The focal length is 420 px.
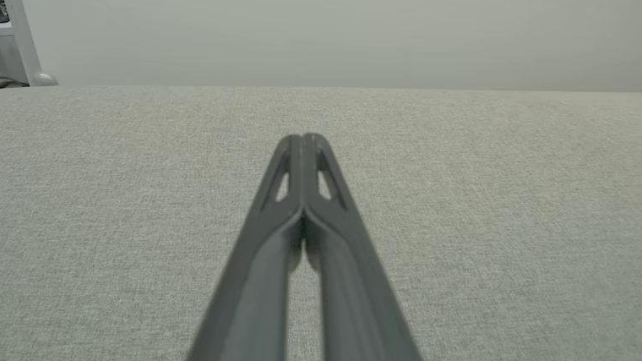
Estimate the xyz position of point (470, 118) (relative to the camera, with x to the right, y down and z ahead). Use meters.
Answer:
(0.152, -0.064, 0.430)

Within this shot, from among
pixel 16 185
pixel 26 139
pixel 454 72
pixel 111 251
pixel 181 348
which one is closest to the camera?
pixel 181 348

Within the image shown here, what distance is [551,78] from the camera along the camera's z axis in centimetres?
74.2

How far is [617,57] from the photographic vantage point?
72.7 cm

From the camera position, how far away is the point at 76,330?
8.60 inches

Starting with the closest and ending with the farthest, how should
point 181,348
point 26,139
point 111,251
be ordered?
point 181,348 → point 111,251 → point 26,139

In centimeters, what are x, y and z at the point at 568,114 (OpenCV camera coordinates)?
(26.9, -7.3, 46.2)

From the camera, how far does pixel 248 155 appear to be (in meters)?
0.339

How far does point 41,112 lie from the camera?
37.2cm

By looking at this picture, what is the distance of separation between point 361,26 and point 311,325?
53.6 centimetres

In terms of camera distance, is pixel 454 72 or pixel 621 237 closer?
pixel 621 237

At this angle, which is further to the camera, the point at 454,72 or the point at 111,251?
the point at 454,72

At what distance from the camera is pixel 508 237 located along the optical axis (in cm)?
29.7

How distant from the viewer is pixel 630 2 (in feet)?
2.167

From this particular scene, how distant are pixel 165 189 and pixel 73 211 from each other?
0.063 metres

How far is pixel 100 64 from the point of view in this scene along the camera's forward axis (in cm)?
66.4

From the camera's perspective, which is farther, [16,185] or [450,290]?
[16,185]

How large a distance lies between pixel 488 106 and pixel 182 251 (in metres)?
0.361

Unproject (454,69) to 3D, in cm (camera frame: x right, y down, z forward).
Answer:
(23.2, -19.3, 71.5)

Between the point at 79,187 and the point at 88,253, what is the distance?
6.7 centimetres

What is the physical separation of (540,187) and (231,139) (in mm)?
255

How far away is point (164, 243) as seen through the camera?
265 millimetres

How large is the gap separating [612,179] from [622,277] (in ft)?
0.377
